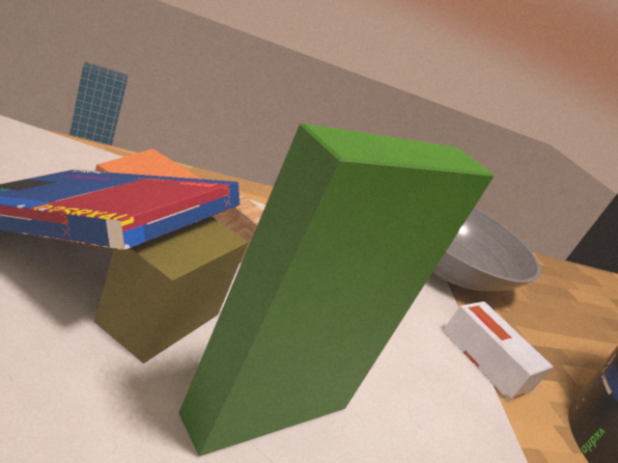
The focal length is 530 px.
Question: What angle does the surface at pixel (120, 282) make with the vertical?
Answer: 0°

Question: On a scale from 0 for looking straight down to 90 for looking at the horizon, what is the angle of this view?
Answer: 63°

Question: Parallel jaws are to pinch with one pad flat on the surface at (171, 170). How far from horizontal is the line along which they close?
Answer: 90°

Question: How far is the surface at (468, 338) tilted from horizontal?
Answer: 90°

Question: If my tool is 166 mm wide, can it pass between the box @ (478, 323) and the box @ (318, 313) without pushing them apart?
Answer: no

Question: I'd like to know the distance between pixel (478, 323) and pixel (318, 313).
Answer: 173 mm

